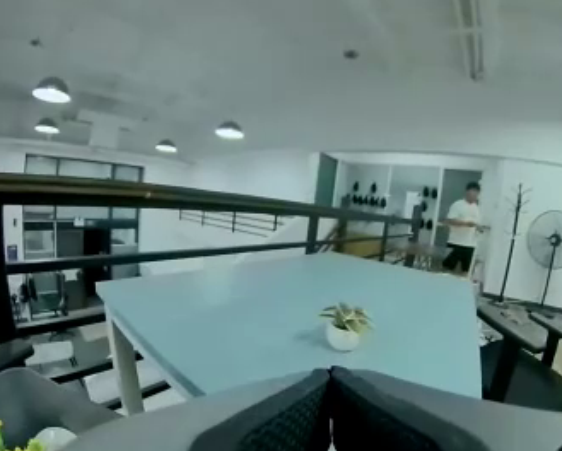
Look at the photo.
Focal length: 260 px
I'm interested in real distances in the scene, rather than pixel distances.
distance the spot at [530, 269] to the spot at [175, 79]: 6.64 meters
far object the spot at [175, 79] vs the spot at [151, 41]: The spot at [175, 79]
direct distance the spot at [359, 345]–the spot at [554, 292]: 4.11 meters
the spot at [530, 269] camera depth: 2.54 meters
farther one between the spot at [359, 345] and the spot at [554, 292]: The spot at [554, 292]
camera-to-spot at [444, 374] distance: 0.32 meters
